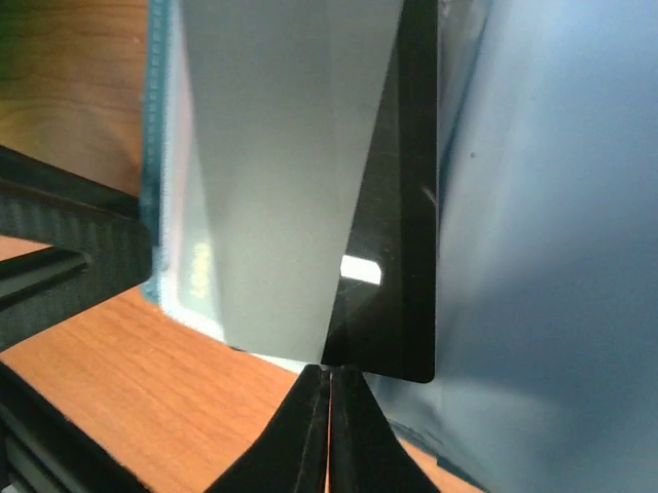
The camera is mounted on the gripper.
Input: Estimate how far the dark credit card at (411, 258) lies from the point at (556, 402) in the physical scene. Report lengths in centimeters.
Output: 3.8 cm.
Input: Which one's further back, the point at (33, 473) or the dark credit card at (411, 258)?
Output: The point at (33, 473).
Input: how far the point at (620, 144) from the point at (177, 194)
Report lengths in centimeters.
Output: 9.4 cm.
Input: I'd like the distance from the camera to the point at (620, 144). Report lengths in centimeters.
Output: 6.3 cm.
Input: Give an estimate of the distance between the point at (552, 381) and the point at (104, 206). Report lengths in centimeters.
Output: 12.7 cm.
